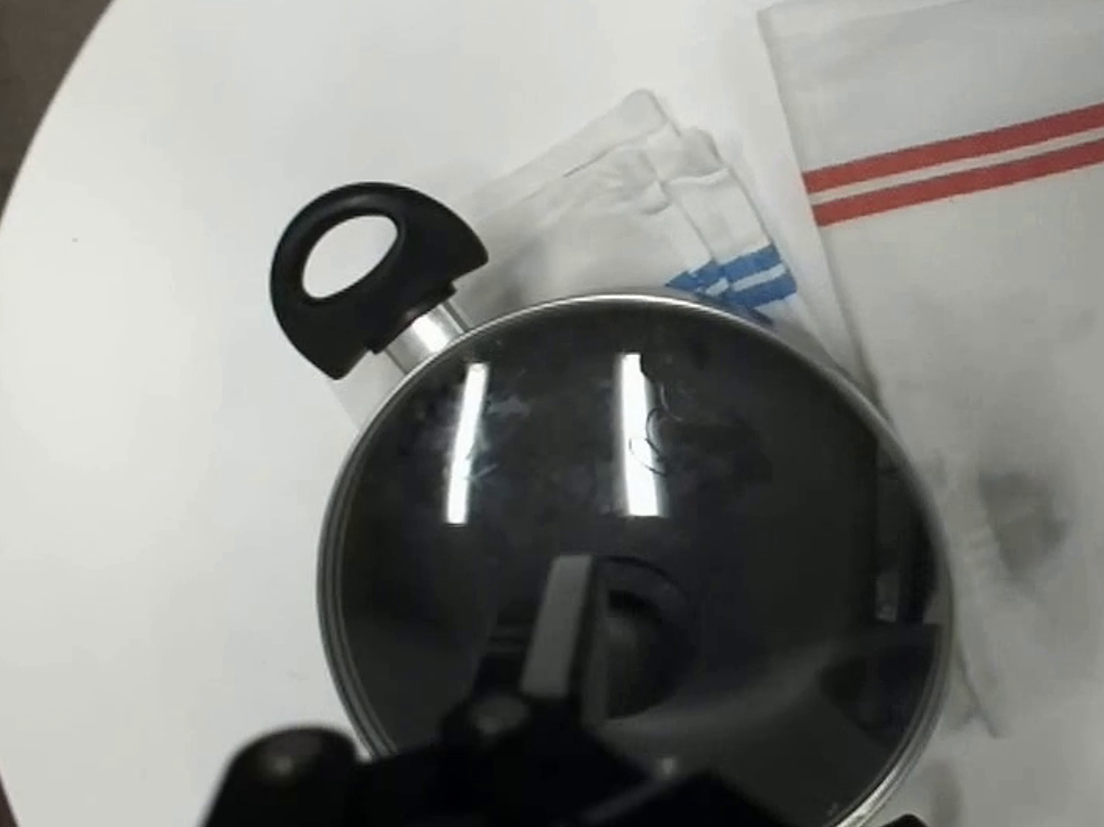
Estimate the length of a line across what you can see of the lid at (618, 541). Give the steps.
True span ≈ 23.9 cm
Endpoints: (338, 486), (945, 607)
Apparent span = √((945 - 338)² + (607 - 486)²) = 619 px
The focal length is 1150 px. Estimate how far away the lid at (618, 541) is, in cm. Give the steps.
Distance from the camera = focal length × true span / apparent span = 1150 × 23.9 / 619 = 44.4 cm
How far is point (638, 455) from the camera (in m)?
0.426
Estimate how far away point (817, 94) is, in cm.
48.9
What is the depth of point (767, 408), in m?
0.420
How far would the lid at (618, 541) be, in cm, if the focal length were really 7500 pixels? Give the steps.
Distance from the camera = focal length × true span / apparent span = 7500 × 23.9 / 619 = 289.6 cm
